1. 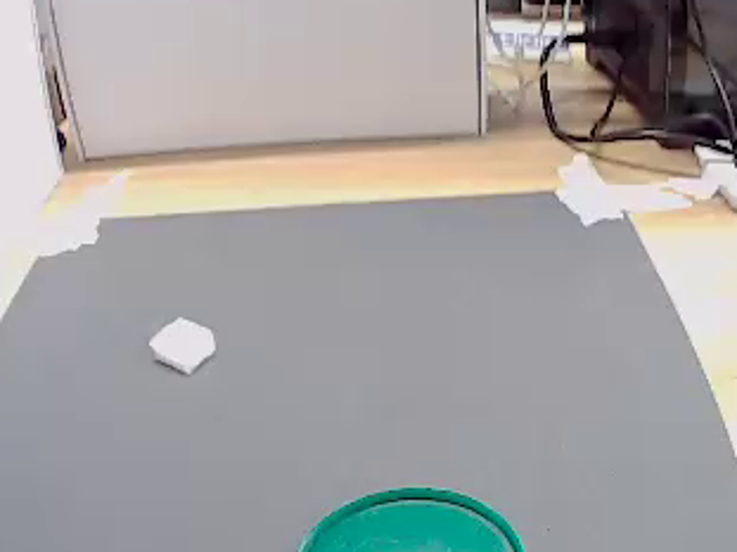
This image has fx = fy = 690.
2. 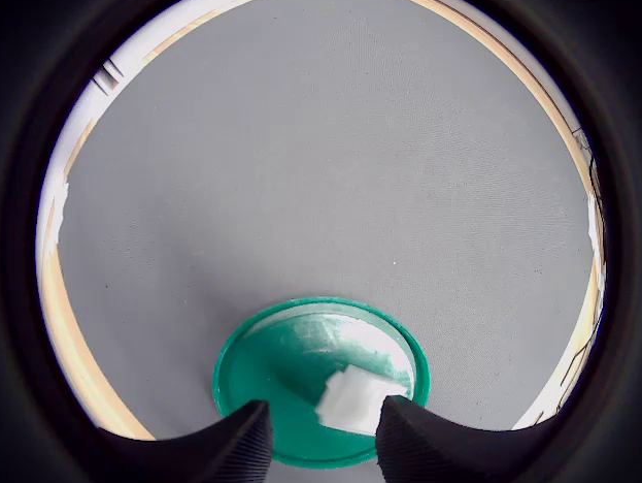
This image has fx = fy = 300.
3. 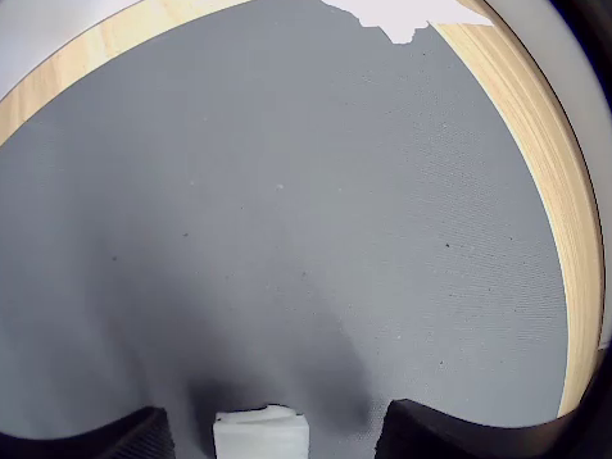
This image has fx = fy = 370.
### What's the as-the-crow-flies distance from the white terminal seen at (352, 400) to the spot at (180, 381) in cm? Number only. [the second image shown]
7.6

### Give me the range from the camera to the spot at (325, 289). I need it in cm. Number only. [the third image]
9.5

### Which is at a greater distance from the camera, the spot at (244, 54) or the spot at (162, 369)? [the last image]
spot at (244, 54)

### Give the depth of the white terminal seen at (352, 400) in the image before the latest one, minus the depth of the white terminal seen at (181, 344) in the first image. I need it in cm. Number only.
-23.6

